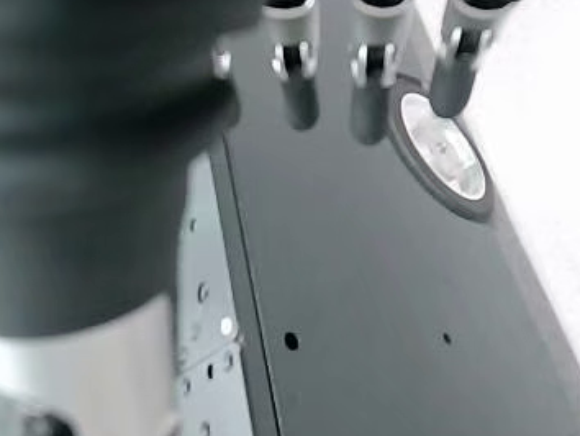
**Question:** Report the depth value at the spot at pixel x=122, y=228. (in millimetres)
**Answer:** Close to 62 millimetres.

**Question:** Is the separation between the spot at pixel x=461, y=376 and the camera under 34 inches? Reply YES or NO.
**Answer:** YES

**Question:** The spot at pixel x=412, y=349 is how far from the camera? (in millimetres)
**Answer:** 334 millimetres.

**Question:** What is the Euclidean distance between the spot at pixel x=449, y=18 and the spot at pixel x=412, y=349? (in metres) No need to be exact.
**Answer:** Just about 0.24 metres.

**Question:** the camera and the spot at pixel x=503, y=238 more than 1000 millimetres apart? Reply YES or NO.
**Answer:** NO

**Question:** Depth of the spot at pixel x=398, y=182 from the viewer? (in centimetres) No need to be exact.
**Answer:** Maybe 45 centimetres.

